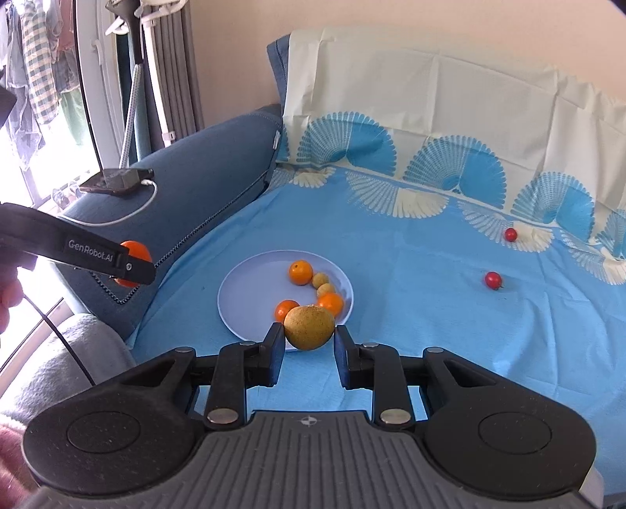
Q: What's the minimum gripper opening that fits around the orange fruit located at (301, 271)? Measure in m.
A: approx. 0.037 meters
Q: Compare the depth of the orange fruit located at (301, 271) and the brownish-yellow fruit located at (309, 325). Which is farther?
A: the orange fruit
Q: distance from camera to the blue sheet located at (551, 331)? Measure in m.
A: approx. 0.356 meters
